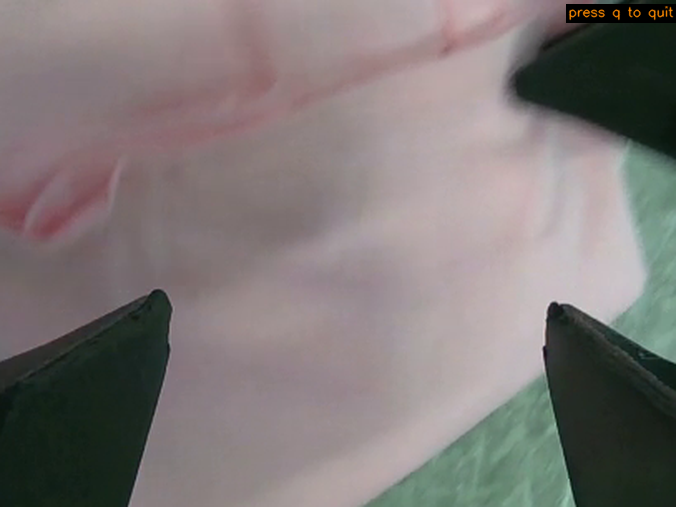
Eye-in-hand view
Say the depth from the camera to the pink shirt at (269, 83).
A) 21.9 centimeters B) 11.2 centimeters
A) 21.9 centimeters
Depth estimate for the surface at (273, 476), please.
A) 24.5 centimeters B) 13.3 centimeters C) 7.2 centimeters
A) 24.5 centimeters
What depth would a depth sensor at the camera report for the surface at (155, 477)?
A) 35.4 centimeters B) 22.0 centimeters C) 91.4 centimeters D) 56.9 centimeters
B) 22.0 centimeters
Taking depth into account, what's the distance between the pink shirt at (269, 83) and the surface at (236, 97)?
1.3 centimeters
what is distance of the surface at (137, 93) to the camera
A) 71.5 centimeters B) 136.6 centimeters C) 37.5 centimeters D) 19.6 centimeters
D) 19.6 centimeters
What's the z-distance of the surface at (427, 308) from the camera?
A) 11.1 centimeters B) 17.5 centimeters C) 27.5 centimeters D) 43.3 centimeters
C) 27.5 centimeters
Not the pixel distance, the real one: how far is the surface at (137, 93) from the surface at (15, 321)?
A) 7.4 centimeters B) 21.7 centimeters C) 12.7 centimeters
A) 7.4 centimeters
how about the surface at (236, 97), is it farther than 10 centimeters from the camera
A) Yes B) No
A) Yes
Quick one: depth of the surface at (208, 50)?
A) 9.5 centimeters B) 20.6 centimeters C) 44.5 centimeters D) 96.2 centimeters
B) 20.6 centimeters
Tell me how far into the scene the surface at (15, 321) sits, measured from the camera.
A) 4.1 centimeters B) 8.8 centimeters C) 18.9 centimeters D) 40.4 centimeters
C) 18.9 centimeters
